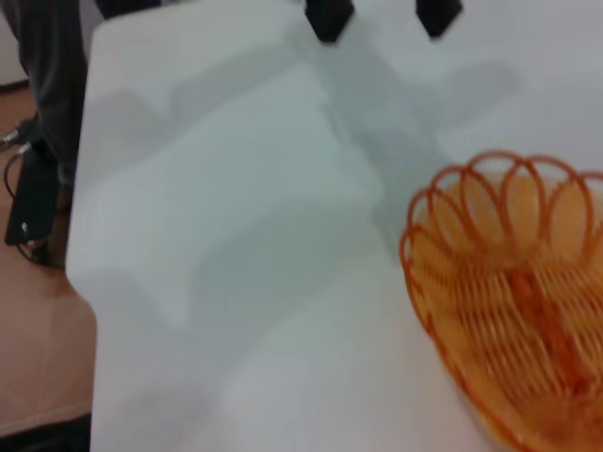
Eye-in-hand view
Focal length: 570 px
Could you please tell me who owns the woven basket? I can't tell from the photo who owns the basket.
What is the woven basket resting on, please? A white table
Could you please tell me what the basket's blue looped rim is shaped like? The looped rim is reddish-orange, not blue.
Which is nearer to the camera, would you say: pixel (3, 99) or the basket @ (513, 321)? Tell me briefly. The basket @ (513, 321) sits closer.
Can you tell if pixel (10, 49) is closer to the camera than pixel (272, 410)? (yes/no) no
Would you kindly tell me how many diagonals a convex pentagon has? A convex pentagon has five diagonals.
